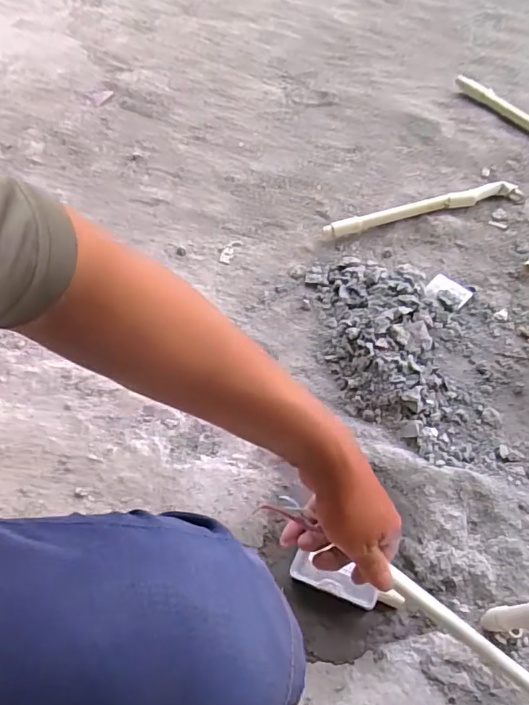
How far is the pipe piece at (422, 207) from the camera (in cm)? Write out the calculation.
Endpoints: (322, 231), (518, 189)
Physical size ≈ 33.4 cm
Size in pixels = √((518 − 322)² + (231 − 189)²) = 200 px
Focal length ≈ 530 px
Distance = focal length × physical size / size in pixels = 530 × 33.4 / 200 = 88.5 cm
